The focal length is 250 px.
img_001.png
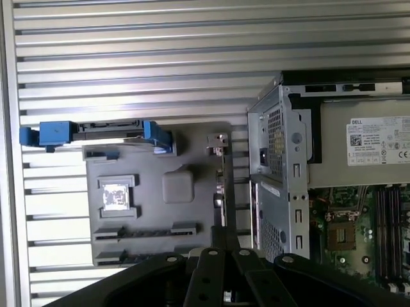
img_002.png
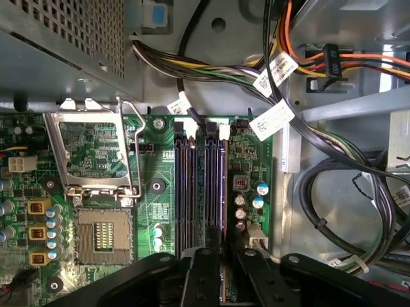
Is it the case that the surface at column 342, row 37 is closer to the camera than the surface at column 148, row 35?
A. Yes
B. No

A. Yes

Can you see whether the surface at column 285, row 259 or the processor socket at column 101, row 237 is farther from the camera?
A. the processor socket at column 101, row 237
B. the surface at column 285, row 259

A. the processor socket at column 101, row 237

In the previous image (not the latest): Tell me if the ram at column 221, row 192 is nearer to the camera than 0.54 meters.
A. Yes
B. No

A. Yes

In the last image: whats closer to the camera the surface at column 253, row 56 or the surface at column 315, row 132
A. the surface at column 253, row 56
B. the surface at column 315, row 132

B. the surface at column 315, row 132

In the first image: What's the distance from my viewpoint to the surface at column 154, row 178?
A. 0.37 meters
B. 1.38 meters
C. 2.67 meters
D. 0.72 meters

A. 0.37 meters

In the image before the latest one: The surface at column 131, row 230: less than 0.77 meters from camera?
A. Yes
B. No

A. Yes

